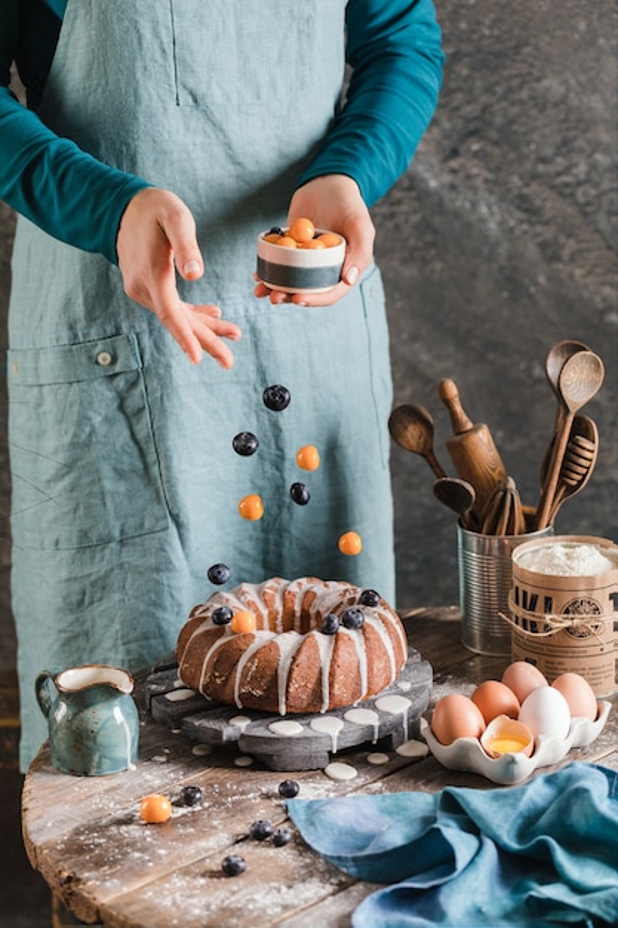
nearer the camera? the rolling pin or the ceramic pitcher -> the ceramic pitcher
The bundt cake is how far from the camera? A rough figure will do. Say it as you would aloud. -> one hundred eighty-three centimetres
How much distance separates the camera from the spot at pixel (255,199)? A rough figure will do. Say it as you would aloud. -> two hundred nine centimetres
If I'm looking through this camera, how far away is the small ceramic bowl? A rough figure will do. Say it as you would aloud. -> one hundred ninety-three centimetres
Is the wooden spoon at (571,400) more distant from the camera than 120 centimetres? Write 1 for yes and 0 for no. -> 1
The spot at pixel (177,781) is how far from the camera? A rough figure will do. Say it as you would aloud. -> one hundred seventy-eight centimetres
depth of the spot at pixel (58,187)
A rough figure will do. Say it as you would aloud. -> one hundred ninety-six centimetres
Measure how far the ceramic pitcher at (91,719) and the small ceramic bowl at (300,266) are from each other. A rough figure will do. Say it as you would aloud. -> forty-eight centimetres
